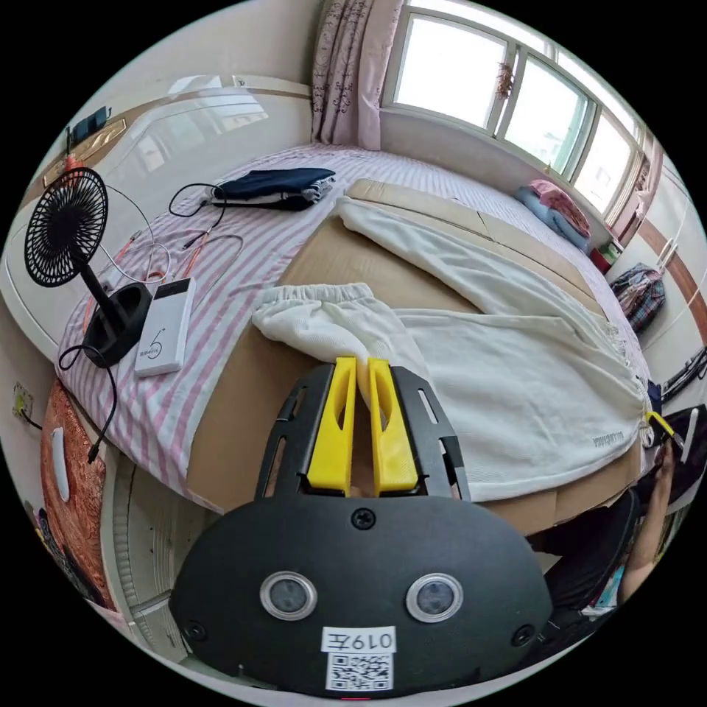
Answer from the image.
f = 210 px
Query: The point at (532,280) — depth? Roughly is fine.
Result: Around 43 cm.
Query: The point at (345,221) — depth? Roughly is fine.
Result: Around 40 cm.
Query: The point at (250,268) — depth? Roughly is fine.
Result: Around 34 cm.
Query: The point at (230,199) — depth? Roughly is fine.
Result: Around 43 cm.
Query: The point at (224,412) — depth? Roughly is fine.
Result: Around 21 cm.
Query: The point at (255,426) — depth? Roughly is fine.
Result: Around 20 cm.
